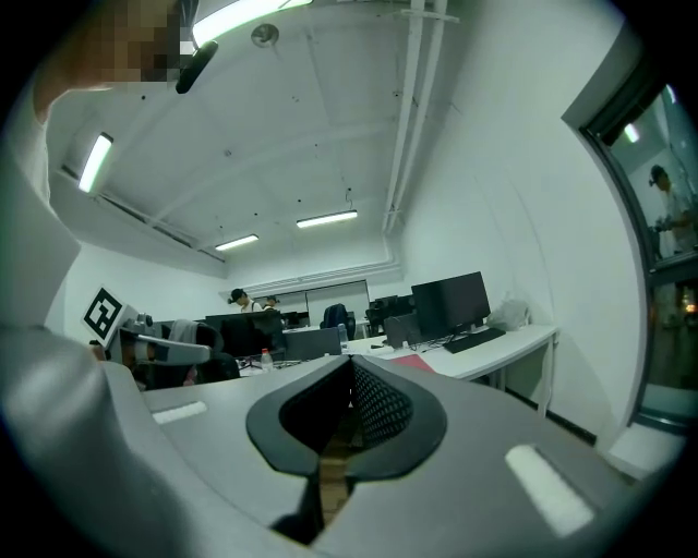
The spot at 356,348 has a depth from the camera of 1.45 m.
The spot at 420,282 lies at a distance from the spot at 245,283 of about 4.73 m.
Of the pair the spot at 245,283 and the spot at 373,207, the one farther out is the spot at 245,283.
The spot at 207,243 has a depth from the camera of 3.53 m.
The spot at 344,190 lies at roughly 3.09 m from the camera.
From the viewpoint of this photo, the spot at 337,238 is 4.33 m away.
